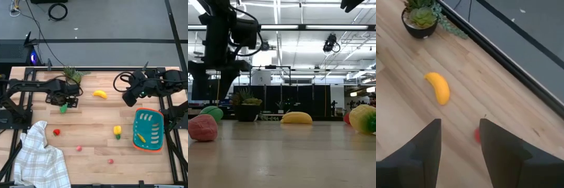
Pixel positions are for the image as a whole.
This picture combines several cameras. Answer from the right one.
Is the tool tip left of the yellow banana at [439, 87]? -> No
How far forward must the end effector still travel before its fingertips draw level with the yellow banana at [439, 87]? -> 30.9 cm
